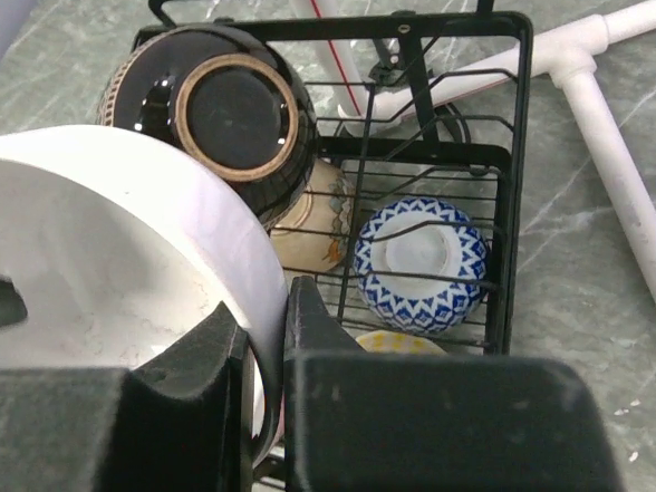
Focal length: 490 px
For alignment with the blue-white bowl @ [422, 305], the direction of travel is right.
The approach depth from the fingertips to the tan bowl @ [310, 252] is about 16.1 centimetres.
To be level with the blue-white bowl @ [422, 305], the gripper must still advance 10.9 centimetres.
Horizontally, the tan bowl @ [310, 252] is offset from the gripper to the right.
